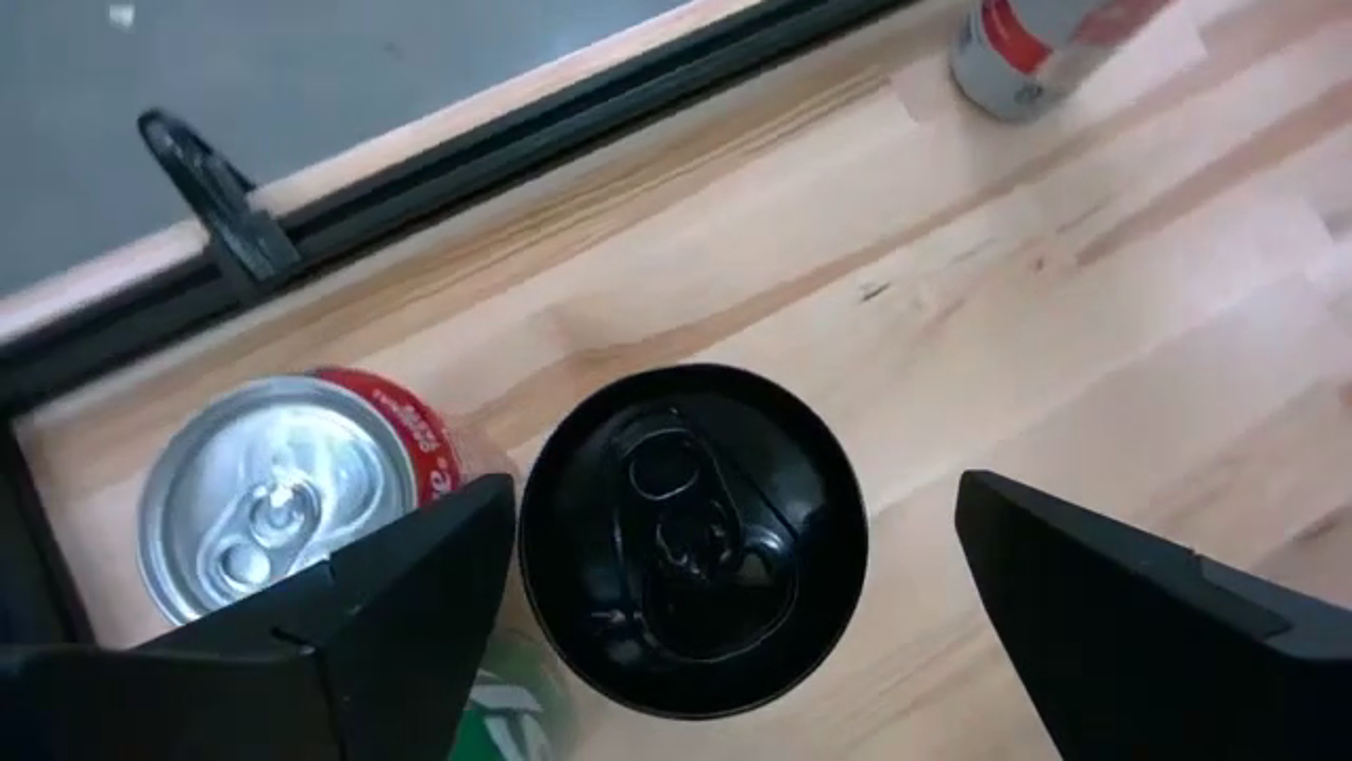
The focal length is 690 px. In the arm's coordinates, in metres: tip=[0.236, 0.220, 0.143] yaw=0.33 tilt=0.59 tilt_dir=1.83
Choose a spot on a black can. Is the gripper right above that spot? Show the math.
Black can: pixel (693, 527)
Spot straight below the gripper: (738, 508)
Error right in the picture ≈ -0.008 m
Error up in the picture ≈ -0.004 m
Picture right, in the arm's axes = (cos(yaw), sin(yaw)) = (cos(0.33), sin(0.33)) = (0.946, 0.324)
Picture up, in the arm's axes = (-sin(yaw), cos(yaw)) = (-0.324, 0.946)
Move = error right × picture right + error up × picture up = -0.008 × (0.946, 0.324) + (-0.004) × (-0.324, 0.946) = (-0.006, -0.006) m
New position = tip + move = (0.236, 0.220) + (-0.006, -0.006) = (0.230, 0.214) m
Length of the move = √((-0.006)² + (-0.006)²) = 0.008 m
Lined up (within 0.02 m)? 0.008 < 0.02, so yes
